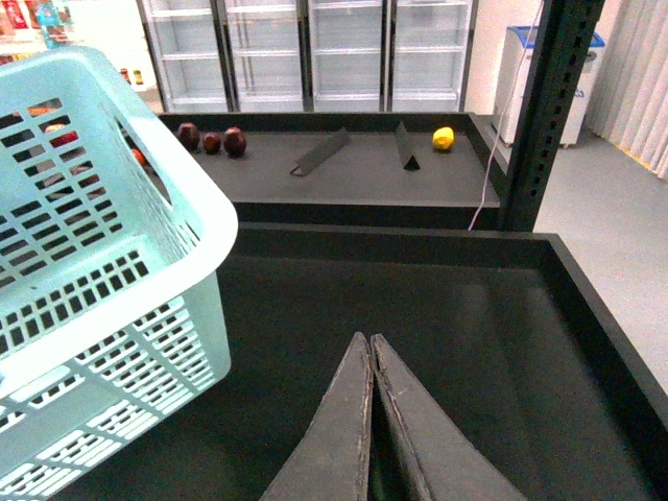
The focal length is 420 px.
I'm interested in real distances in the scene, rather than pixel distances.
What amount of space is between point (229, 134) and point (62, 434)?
118.2 centimetres

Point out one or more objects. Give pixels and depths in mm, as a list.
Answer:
- basket [104,261]: 426 mm
- black post [548,104]: 687 mm

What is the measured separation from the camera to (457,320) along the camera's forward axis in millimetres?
691

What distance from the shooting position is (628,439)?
0.505 metres

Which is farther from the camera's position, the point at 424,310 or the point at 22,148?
the point at 424,310

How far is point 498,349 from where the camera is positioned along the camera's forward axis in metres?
0.637

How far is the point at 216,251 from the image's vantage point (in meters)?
0.199

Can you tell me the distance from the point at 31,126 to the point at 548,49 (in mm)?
702

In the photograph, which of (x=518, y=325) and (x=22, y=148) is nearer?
(x=22, y=148)

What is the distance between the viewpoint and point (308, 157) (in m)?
1.238

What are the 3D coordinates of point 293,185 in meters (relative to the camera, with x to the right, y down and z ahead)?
(-0.109, -0.189, 1.124)

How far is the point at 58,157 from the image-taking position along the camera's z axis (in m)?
0.360

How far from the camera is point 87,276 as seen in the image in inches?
16.43

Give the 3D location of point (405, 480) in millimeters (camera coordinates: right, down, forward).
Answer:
(12, 38, 69)

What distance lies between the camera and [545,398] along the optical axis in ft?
1.833

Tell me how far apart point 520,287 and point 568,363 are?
0.593ft

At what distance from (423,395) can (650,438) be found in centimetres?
55.8

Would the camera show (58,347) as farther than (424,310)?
No
